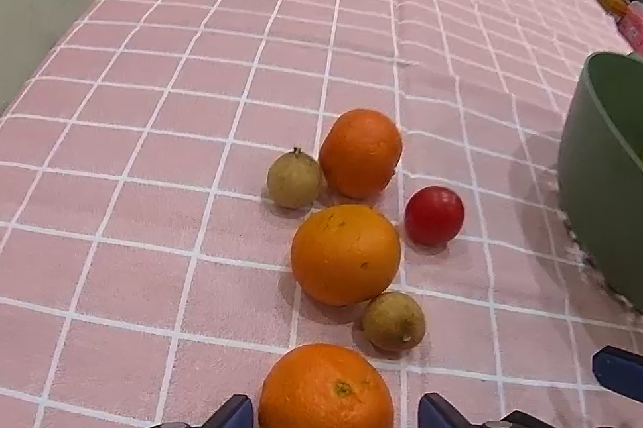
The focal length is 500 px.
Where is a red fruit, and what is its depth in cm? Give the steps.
Pixel: (432, 211)
Endpoints: (404, 213), (464, 219)
Apparent span = √((464 − 404)² + (219 − 213)²) = 60 px
Physical span ≈ 2.8 cm
Distance = focal length × physical span ÷ apparent span = 500 × 2.8 ÷ 60 = 23.3 cm
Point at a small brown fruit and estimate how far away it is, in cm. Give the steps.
Pixel: (392, 321)
Endpoints: (376, 297), (412, 348)
Apparent span = √((412 − 376)² + (348 − 297)²) = 62 px
Physical span ≈ 2.5 cm
Distance = focal length × physical span ÷ apparent span = 500 × 2.5 ÷ 62 = 20.2 cm
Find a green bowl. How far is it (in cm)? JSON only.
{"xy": [639, 238], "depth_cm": 20.7}
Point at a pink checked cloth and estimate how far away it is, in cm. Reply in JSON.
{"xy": [101, 279], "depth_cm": 19.4}
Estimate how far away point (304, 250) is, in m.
0.192
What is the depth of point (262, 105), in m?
0.274
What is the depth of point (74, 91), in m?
0.253
